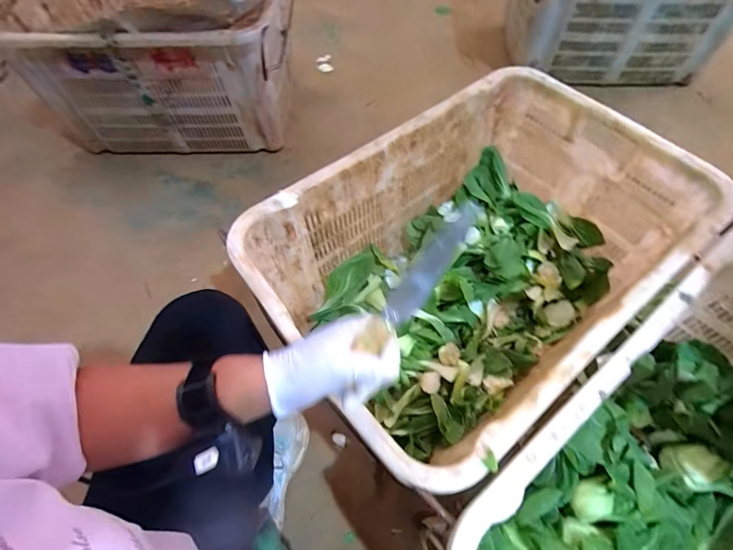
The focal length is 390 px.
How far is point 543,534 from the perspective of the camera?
56.0 centimetres

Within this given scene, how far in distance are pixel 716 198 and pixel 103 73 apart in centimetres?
123.7

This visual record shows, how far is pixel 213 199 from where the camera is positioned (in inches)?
42.78

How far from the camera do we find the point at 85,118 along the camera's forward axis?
1036 millimetres

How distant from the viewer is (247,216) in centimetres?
57.4

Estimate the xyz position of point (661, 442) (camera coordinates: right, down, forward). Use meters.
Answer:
(0.538, 0.305, 0.681)

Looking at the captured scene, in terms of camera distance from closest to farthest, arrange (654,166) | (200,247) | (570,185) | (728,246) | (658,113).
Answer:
1. (728,246)
2. (654,166)
3. (570,185)
4. (200,247)
5. (658,113)

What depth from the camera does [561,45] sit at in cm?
116.7

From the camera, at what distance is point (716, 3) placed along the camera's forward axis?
1031 mm

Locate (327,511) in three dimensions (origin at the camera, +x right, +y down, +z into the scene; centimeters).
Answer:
(-6.9, 42.6, 68.3)

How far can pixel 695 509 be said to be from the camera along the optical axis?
0.608 meters

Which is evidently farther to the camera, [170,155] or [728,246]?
[170,155]

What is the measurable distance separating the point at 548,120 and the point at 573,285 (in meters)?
0.338

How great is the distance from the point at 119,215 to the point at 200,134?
318mm

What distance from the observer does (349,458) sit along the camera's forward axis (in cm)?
72.1

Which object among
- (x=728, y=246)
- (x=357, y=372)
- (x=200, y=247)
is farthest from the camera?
(x=200, y=247)

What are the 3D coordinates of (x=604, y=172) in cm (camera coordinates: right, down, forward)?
(45.3, -19.3, 73.0)

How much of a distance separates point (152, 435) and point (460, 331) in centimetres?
61.7

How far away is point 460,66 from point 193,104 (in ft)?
3.511

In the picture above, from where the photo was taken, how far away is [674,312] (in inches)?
18.22

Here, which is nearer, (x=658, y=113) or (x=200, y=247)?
(x=200, y=247)

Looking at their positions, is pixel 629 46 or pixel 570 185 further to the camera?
pixel 629 46

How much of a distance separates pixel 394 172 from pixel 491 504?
54.7 centimetres
